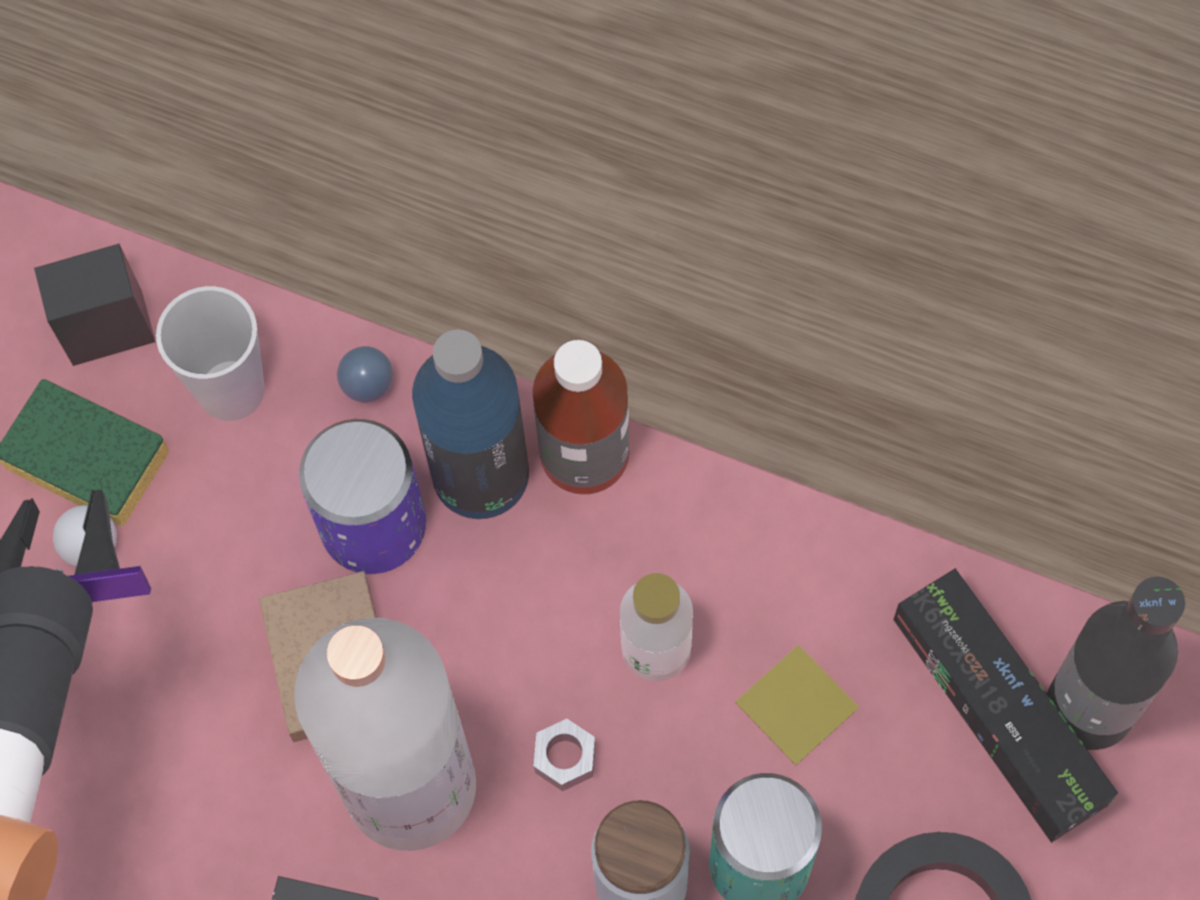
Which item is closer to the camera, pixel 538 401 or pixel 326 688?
pixel 326 688

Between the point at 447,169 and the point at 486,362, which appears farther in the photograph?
the point at 447,169

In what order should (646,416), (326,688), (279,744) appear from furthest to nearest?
(646,416), (279,744), (326,688)

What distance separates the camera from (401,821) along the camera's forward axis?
147.5cm

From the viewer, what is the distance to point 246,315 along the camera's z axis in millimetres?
1602

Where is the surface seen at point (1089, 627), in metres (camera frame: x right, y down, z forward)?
(0.300, 0.109, 1.450)

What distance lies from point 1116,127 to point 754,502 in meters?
1.223

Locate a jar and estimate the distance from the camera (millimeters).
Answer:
[640, 854], 1428 millimeters

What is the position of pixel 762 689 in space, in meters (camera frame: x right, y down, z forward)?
(0.109, 0.161, 1.589)

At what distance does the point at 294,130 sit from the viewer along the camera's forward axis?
2712mm

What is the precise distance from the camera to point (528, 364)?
260.0cm

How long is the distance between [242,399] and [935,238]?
1.202m

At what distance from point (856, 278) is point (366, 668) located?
1.444 m

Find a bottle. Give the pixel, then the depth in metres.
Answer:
(1119, 663), 1.425 metres

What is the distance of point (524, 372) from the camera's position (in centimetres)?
259.7

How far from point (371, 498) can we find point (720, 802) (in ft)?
0.984

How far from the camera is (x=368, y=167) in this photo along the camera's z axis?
2693mm

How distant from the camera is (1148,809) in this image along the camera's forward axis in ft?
5.106

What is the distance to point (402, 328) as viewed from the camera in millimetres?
2619
